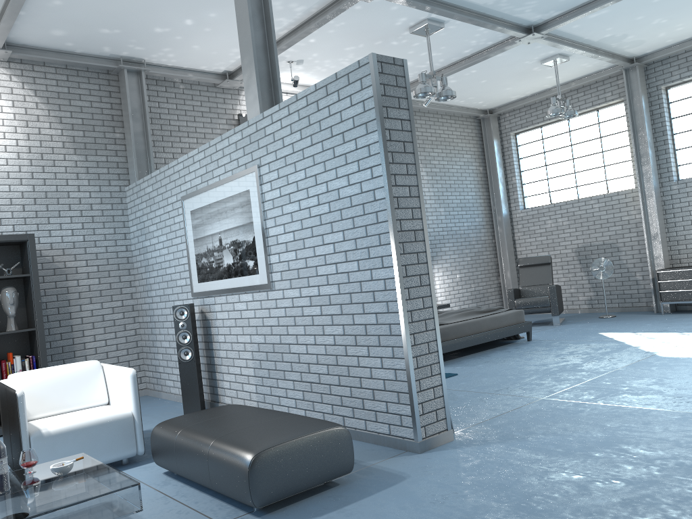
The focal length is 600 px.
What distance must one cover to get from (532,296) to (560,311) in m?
0.61

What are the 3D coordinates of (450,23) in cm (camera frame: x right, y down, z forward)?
(125, -283, 719)

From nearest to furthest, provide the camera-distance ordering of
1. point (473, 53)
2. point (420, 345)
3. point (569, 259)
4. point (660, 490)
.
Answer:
point (660, 490)
point (420, 345)
point (473, 53)
point (569, 259)

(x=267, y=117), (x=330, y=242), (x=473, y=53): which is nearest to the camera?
(x=330, y=242)

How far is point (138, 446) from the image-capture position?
4.17 meters

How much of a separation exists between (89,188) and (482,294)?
7187 millimetres

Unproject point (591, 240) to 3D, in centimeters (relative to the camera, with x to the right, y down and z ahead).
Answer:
(426, -33, 1039)

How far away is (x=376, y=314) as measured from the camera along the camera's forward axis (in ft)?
12.8

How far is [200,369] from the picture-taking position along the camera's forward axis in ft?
18.8

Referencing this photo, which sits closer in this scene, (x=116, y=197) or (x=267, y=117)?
(x=267, y=117)

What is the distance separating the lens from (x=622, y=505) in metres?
2.61

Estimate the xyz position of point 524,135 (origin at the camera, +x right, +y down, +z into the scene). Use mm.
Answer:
(3416, -2379, 11497)

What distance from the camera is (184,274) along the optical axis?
6.10m

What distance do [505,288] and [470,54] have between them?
490cm

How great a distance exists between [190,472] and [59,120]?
16.4ft

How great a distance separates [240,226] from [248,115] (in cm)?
92

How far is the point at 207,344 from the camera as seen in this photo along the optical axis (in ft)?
19.1

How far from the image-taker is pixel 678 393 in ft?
14.3

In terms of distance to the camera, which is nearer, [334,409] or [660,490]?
[660,490]

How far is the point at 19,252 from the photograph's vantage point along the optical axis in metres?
6.24

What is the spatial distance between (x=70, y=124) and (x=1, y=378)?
9.64 feet

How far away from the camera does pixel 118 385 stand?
4.41 meters

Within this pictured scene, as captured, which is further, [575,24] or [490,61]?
[490,61]
